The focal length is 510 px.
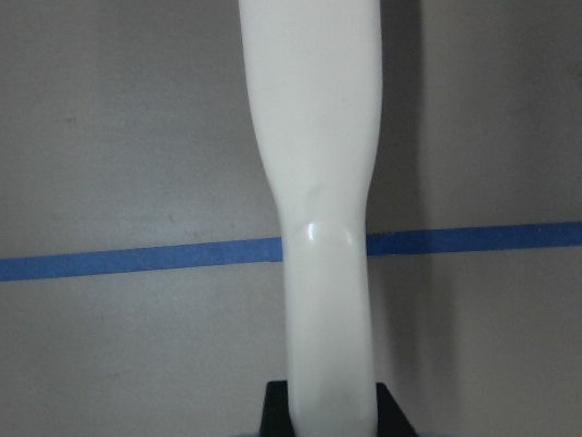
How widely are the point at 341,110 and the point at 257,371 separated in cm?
12.9

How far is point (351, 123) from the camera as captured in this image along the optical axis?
13.7 centimetres

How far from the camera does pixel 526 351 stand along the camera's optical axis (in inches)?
8.34

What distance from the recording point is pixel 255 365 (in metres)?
0.218

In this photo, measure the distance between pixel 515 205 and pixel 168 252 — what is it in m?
0.142

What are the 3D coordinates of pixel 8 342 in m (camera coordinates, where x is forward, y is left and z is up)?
(0.221, 0.125, -0.055)

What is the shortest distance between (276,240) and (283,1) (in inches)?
3.92

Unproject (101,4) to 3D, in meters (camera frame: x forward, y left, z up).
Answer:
(0.195, 0.073, 0.082)

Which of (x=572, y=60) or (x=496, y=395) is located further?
(x=496, y=395)

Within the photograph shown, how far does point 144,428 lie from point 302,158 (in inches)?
6.25

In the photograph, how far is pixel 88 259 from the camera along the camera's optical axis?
21.3cm

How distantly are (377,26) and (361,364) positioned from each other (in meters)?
0.091

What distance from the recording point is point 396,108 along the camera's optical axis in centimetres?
19.7

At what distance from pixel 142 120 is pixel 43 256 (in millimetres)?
72

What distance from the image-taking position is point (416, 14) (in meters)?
0.191

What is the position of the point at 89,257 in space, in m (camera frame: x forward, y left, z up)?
(0.212, 0.085, -0.016)

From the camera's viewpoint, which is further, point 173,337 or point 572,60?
point 173,337

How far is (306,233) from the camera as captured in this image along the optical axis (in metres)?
0.135

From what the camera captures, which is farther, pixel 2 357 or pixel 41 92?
pixel 2 357

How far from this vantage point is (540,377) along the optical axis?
213mm

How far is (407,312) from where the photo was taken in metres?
0.211
